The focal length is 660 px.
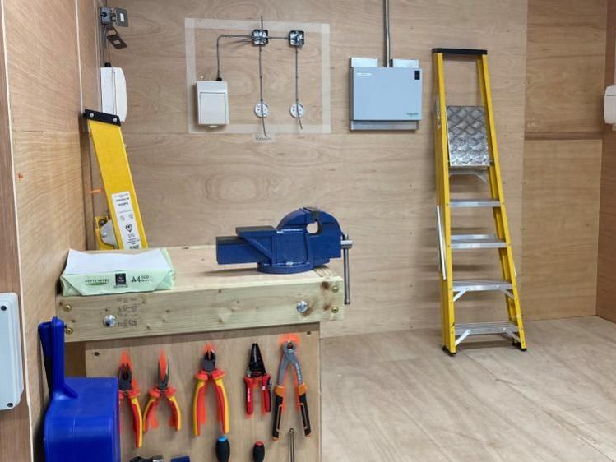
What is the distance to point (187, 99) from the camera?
3.94 meters

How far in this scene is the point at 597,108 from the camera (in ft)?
15.1

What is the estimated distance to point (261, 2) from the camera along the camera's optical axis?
13.0 feet

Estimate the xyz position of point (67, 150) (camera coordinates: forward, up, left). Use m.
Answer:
(2.07, 0.25, 0.74)

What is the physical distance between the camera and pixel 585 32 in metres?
4.55

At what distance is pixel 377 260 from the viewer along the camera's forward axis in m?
4.33

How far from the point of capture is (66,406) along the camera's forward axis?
1.42 metres

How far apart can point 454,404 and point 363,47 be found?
2.24m

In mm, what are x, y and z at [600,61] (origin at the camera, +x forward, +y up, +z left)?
(4606, 1208, -2081)

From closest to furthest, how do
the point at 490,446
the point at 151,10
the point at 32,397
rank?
the point at 32,397 → the point at 490,446 → the point at 151,10

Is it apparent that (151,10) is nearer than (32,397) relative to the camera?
No

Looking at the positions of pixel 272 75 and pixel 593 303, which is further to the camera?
pixel 593 303

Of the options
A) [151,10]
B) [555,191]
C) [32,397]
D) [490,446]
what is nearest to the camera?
[32,397]

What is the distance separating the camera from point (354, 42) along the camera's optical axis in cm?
413

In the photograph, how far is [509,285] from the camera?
4089mm

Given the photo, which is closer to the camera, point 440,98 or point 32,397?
point 32,397

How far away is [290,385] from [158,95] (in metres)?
2.47

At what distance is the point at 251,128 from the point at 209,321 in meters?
2.39

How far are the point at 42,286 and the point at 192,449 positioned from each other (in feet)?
2.22

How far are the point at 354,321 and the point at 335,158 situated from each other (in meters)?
1.08

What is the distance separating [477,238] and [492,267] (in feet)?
1.45

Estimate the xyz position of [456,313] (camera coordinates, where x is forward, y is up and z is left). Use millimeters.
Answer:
(4469, -564, -1016)

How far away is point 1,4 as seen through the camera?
1208 millimetres
